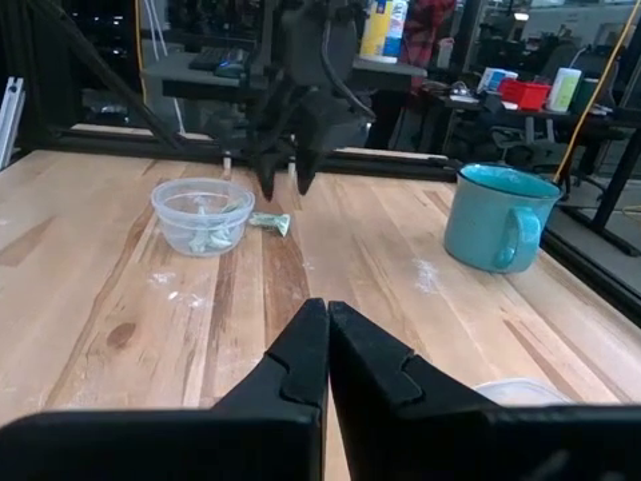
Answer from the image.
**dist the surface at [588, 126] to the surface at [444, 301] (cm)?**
284.8 centimeters

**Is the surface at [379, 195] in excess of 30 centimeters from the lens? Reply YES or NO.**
YES

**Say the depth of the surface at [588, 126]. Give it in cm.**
273.9 centimeters

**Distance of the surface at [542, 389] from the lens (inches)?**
13.4 inches

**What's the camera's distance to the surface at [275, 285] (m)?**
0.414 meters

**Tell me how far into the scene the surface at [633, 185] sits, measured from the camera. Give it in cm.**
370.0 centimeters

